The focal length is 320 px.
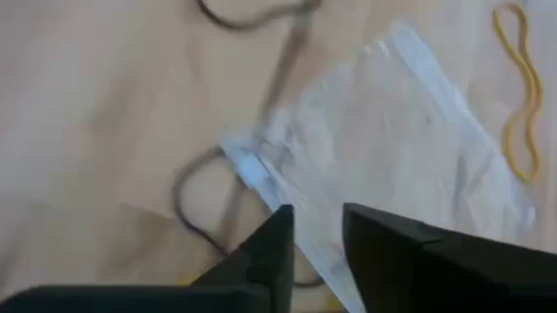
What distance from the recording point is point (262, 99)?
166mm

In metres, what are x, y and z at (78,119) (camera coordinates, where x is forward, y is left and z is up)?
(0.136, 0.083, 0.016)

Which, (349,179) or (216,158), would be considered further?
(349,179)

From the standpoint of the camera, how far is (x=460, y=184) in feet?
0.662

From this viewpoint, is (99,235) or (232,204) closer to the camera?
(99,235)

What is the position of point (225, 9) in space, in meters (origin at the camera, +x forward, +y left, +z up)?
(0.168, 0.028, 0.076)

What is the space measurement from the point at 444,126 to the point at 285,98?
0.362ft

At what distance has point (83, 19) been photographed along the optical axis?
0.144m

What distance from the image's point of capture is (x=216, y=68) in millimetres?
161

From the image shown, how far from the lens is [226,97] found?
0.160m

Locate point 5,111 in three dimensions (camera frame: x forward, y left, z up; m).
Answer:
(0.128, 0.107, 0.018)

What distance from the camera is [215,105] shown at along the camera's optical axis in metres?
0.157

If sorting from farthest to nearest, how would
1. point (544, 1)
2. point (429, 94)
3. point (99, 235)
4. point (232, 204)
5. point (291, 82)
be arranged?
point (544, 1), point (429, 94), point (291, 82), point (232, 204), point (99, 235)

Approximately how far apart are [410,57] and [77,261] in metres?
0.211

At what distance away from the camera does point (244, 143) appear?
158 mm

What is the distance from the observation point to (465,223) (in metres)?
0.197

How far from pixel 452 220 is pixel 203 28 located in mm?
181

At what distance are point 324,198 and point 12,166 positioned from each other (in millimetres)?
134

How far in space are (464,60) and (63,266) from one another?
26.2cm

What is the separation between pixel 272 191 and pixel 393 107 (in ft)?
0.310

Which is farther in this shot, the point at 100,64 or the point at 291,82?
the point at 291,82

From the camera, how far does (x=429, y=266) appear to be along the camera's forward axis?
0.192 feet

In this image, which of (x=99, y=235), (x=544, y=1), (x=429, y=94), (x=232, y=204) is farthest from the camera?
(x=544, y=1)
